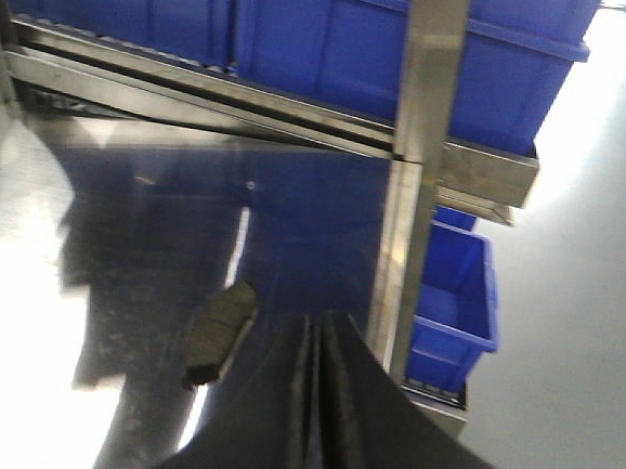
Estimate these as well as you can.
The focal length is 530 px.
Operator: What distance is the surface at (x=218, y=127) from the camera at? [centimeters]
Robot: 75.5
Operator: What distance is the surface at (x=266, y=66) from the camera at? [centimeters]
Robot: 78.3
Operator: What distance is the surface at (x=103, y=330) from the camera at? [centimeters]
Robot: 44.1
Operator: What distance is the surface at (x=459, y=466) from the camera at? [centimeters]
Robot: 6.5
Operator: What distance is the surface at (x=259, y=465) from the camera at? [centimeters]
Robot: 6.5
